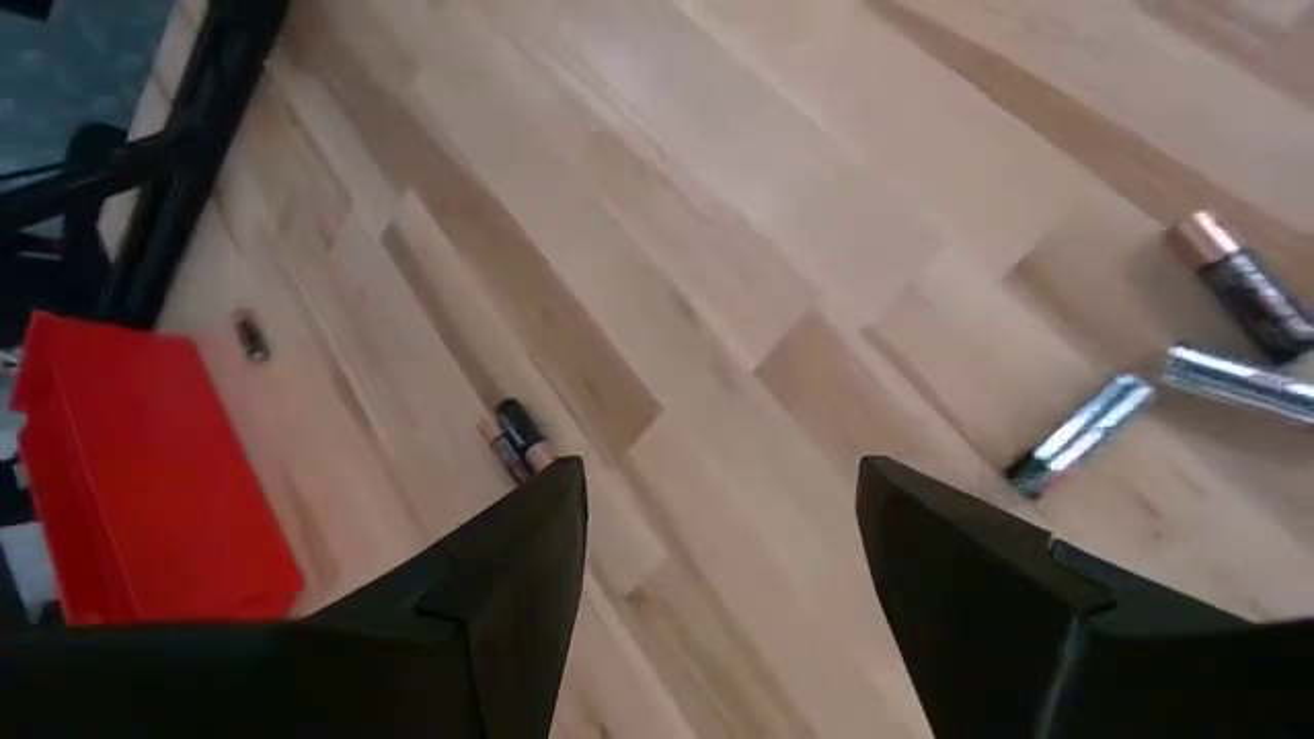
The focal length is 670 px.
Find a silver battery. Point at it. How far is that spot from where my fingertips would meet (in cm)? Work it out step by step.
Where the fingertips would meet: pixel (735, 485), depth ≈ 10.9 cm
Silver battery: pixel (1124, 397), depth ≈ 20.2 cm
Forward = object depth - fingertip depth = 20.2 - 10.9 = 9.3 cm
Right of the fingertips ≈ 12.8 cm
Down from the fingertips ≈ -1.1 cm
Total distance = √(forward² + right² + down²) = √(9.3² + 12.8² + (-1.1)²) = 15.9 cm
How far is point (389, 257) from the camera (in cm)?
42.6
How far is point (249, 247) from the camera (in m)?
0.53
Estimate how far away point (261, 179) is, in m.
0.52
